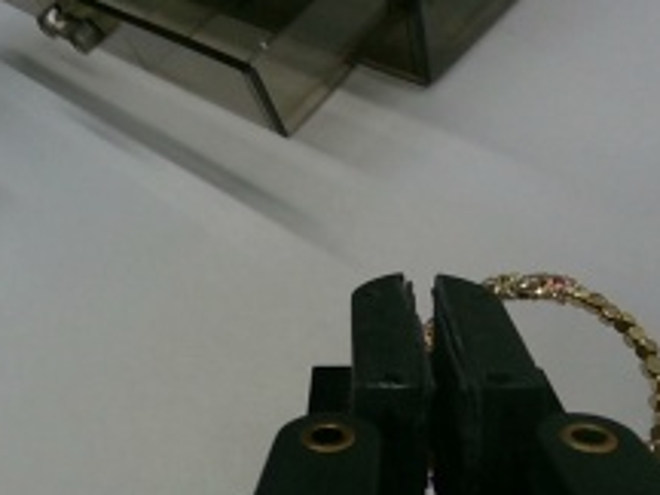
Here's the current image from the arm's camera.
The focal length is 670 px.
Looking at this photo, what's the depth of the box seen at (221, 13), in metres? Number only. 0.330
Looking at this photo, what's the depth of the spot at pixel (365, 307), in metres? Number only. 0.095
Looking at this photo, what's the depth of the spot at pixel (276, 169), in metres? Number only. 0.265
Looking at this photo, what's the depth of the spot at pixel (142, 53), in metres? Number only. 0.256
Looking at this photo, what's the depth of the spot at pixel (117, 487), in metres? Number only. 0.194
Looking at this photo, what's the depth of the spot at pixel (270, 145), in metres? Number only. 0.275
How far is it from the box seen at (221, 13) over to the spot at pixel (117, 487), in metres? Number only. 0.228
